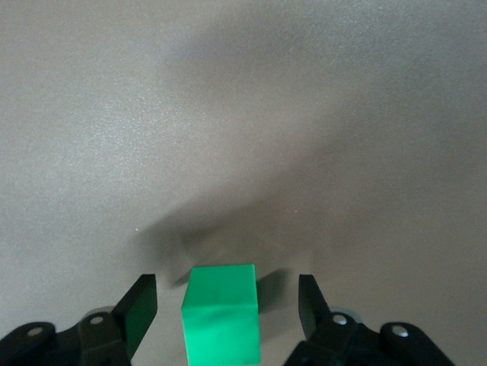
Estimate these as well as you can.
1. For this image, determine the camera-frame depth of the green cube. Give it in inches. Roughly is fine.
5 in
